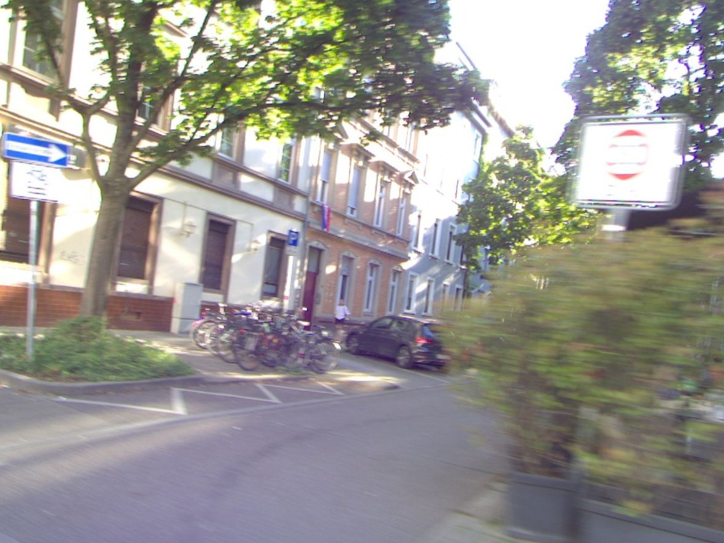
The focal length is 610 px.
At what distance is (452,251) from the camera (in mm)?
36918

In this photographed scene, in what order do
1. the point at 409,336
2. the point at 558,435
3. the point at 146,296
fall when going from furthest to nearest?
the point at 409,336
the point at 146,296
the point at 558,435

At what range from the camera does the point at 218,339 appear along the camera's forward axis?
38.0 ft

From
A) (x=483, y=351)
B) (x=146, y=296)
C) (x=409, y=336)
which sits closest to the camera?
(x=483, y=351)

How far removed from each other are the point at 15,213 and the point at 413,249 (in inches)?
836

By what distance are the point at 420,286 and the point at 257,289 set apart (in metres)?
14.4

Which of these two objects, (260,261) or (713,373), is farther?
(260,261)

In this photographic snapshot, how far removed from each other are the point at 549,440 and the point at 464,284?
112ft

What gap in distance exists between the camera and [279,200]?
2070cm

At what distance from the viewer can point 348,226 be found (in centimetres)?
2507

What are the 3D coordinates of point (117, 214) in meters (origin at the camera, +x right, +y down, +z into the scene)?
(-4.05, -0.90, 9.86)

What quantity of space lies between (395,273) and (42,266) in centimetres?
1924

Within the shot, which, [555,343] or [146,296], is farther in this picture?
[146,296]

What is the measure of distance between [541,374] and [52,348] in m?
7.22

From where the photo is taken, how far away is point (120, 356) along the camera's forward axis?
8.64 meters

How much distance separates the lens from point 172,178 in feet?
52.9

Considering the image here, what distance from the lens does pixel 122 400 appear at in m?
7.18

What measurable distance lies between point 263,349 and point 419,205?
2146 cm

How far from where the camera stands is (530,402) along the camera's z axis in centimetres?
449

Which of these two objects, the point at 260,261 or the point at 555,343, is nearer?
the point at 555,343

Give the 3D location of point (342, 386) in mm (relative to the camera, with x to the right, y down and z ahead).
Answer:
(-407, 2194, 11903)

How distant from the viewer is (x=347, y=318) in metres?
23.8

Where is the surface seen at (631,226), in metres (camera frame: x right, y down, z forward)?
(2.66, -0.41, 6.27)
